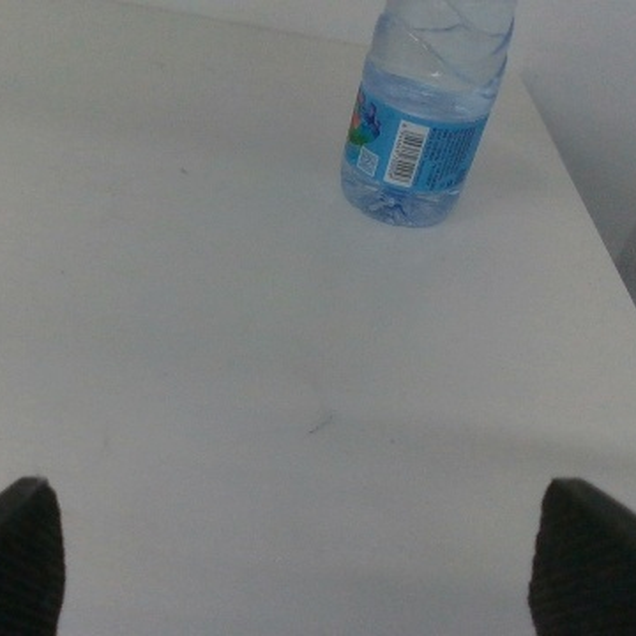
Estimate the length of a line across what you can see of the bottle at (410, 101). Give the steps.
Physical size ~ 6.5 cm
Opposite edges: (358, 88), (487, 120)
Size in pixels = sqrt((487 - 358)**2 + (120 - 88)**2) = 133 px
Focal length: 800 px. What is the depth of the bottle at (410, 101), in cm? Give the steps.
Distance = focal length * physical size / size in pixels = 800 * 6.5 / 133 = 39.1 cm
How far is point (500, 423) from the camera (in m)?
0.313
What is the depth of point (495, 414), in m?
0.317
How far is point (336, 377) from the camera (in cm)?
31.9
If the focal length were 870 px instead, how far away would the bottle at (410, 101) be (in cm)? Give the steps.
Distance = focal length * physical size / size in pixels = 870 * 6.5 / 133 = 42.5 cm
